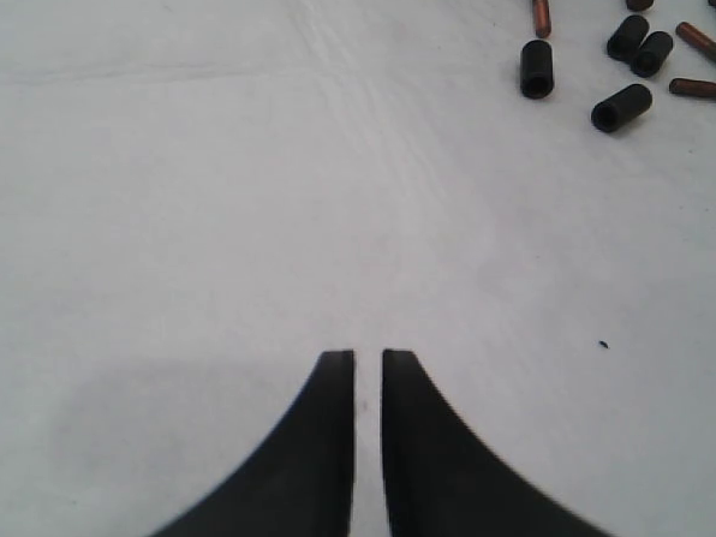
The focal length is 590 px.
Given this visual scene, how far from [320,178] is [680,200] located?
0.633 ft

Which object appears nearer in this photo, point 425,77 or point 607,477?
point 607,477

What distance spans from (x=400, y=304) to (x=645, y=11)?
1.126ft

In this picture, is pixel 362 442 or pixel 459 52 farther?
pixel 459 52

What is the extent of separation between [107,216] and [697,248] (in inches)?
10.80

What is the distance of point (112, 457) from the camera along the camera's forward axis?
7.50 inches

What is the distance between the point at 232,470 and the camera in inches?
7.68

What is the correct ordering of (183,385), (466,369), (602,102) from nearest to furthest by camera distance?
(183,385) < (466,369) < (602,102)

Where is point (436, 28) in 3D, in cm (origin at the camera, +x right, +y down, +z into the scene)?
(4.9, -15.1, 36.5)

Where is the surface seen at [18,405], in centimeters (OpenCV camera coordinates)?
(-10.8, 4.3, 19.3)

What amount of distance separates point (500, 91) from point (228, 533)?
320 mm

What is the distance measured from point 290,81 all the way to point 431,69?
0.086m

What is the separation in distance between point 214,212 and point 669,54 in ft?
1.110

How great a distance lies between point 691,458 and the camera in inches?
9.03

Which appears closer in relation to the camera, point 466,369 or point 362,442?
point 362,442

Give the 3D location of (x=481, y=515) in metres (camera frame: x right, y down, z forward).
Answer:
(0.013, 0.027, 0.066)

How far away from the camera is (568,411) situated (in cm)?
23.0

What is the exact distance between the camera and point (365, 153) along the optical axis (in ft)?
0.946

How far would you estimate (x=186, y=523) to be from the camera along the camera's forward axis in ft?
0.214

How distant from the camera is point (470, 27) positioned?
0.374 metres

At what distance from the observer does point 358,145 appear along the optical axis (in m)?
0.290

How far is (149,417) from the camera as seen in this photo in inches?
7.83

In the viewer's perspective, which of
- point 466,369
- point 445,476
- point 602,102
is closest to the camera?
point 445,476
